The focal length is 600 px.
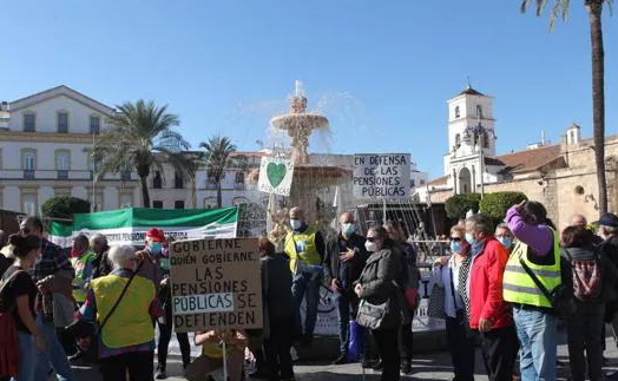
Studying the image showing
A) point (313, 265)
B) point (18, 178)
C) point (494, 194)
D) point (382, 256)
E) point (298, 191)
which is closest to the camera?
point (382, 256)

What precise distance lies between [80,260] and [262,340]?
10.6 feet

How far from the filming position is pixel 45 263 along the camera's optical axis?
6.94 m

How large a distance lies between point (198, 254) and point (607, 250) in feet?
16.3

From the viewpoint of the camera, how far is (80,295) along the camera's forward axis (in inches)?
327

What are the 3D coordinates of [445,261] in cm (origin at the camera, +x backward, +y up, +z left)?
(-749, -88, -170)

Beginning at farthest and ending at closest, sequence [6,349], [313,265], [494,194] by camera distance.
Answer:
[494,194]
[313,265]
[6,349]

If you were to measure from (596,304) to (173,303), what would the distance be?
4760mm

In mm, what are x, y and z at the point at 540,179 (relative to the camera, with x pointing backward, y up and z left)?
(-54003, 944, -20674)

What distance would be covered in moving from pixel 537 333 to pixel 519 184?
54043 mm

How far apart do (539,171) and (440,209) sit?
14.4 metres

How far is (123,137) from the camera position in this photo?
1680 inches

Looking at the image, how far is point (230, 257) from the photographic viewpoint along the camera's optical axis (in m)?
5.90

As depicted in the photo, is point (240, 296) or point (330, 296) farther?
point (330, 296)

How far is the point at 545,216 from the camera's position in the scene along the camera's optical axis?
18.5 ft

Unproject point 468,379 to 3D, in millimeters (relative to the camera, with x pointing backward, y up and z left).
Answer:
(-6594, -2070, -1751)

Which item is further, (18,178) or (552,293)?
(18,178)

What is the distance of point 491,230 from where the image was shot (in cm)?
603

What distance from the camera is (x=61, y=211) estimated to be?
4720 centimetres

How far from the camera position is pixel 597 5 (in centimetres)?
2279

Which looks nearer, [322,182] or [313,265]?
[313,265]

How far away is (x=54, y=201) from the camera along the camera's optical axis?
48913mm

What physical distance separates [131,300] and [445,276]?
12.4ft
